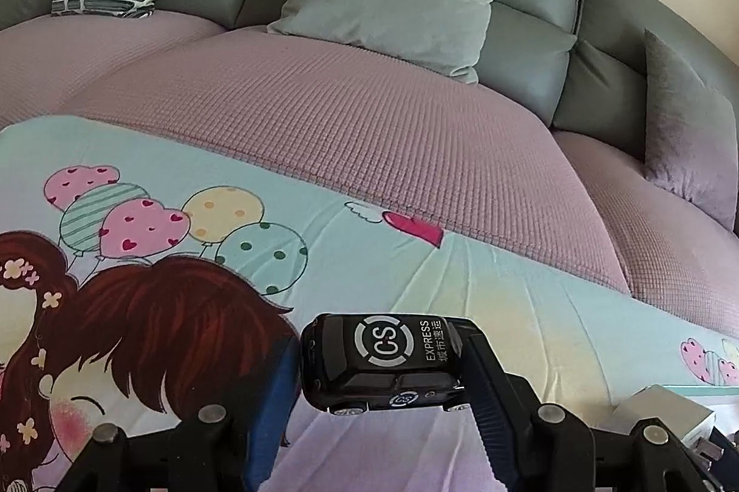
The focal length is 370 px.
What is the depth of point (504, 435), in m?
0.076
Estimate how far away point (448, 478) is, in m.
0.161
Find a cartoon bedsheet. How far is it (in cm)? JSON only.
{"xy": [124, 275], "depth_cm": 18.1}
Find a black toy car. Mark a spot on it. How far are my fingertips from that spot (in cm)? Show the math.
Where the fingertips would meet: at (376, 345), depth: about 13.1 cm
Black toy car: at (360, 363), depth: about 10.5 cm
Forward = object depth - fingertip depth = 10.5 - 13.1 = -2.6 cm
Right of the fingertips: about -0.5 cm
Down from the fingertips: about -0.2 cm
Straight-line distance = sqrt(forward^2 + right^2 + down^2) = sqrt((-2.6)^2 + (-0.5)^2 + (-0.2)^2) = 2.7 cm
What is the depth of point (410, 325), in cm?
11.6
